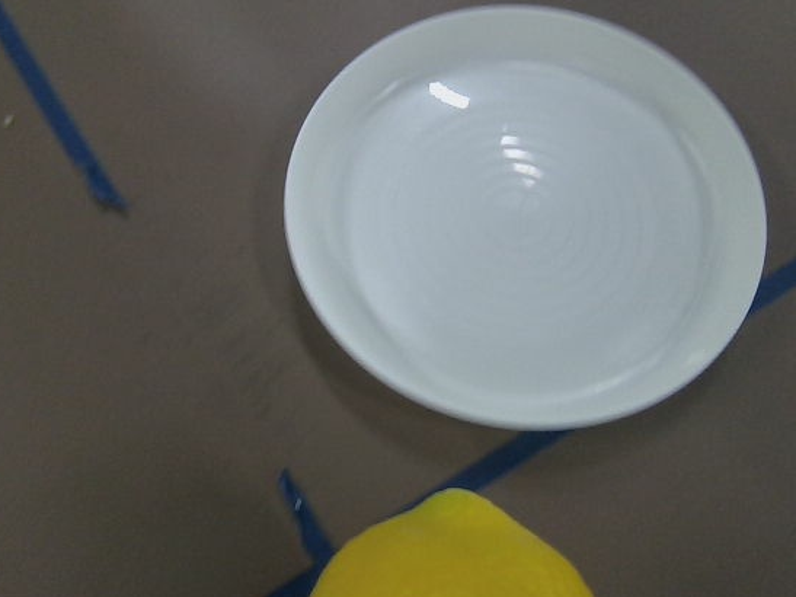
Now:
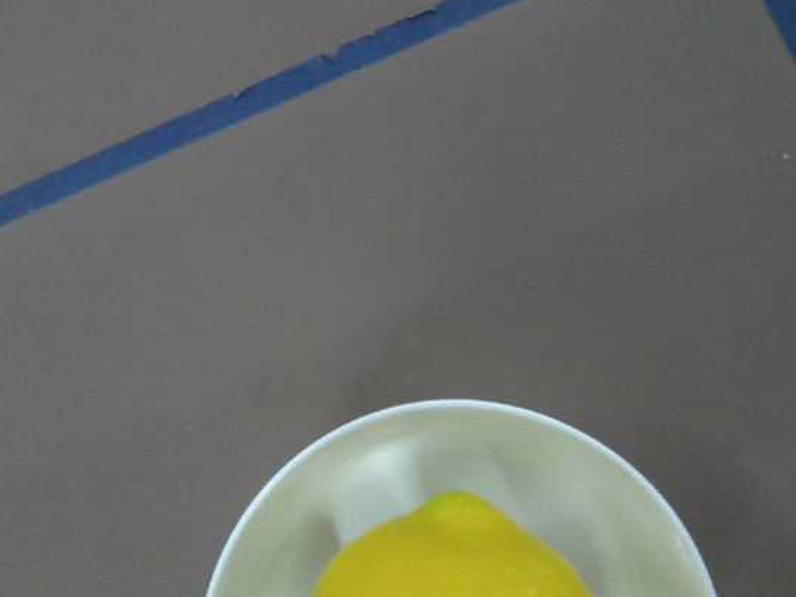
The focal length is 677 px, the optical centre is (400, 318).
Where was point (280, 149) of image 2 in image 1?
out of view
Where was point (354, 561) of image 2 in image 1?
moved
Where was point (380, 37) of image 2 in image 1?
out of view
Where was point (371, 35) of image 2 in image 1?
out of view
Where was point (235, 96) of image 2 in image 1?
out of view
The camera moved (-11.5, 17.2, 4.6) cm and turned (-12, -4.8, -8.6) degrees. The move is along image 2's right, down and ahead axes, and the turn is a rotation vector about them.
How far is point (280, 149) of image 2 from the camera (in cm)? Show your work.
Match in image 1: out of view, so can't triangulate
Depth ≈ 20.9 cm
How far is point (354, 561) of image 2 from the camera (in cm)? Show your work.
Match in image 1: it moved, so can't triangulate
Depth ≈ 15.3 cm
